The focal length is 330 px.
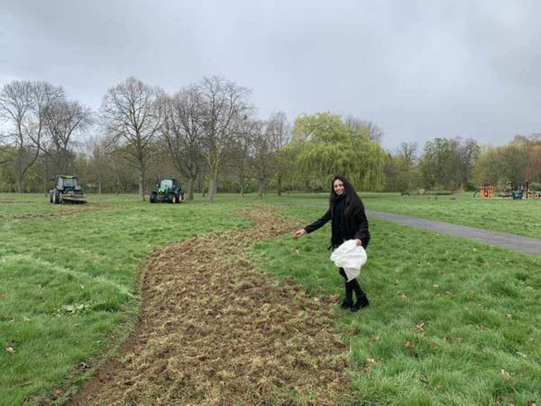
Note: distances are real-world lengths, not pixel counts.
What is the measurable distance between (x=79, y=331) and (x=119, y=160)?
45609 mm

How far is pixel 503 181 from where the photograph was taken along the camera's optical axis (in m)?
56.7

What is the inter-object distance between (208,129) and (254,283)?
28.9 m

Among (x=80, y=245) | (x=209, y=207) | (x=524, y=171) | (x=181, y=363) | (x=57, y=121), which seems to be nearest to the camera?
(x=181, y=363)

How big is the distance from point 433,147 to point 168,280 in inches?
2833

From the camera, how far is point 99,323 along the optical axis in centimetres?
462

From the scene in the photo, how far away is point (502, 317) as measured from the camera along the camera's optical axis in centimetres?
449

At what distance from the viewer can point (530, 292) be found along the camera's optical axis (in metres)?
5.44

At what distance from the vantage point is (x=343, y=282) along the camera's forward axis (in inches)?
241

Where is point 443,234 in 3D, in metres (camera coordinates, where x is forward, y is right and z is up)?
(11.14, 5.85, -1.07)

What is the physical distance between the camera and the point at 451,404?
2760 mm

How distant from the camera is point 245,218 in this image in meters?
16.4

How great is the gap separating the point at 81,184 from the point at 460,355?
6133cm

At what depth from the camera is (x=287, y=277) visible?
667 centimetres

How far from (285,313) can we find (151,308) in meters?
2.23

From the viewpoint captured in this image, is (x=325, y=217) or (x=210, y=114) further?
(x=210, y=114)

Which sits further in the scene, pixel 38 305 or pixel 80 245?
pixel 80 245

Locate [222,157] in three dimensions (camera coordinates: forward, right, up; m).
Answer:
(35.34, -5.19, 4.90)

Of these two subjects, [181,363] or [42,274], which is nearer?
[181,363]

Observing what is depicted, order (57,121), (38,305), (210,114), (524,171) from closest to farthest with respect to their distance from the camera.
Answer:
(38,305), (210,114), (57,121), (524,171)

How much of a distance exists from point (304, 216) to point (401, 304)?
11207 millimetres

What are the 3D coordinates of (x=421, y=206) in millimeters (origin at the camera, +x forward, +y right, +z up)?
(24250, 11109, -281)

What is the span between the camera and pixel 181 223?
14883mm
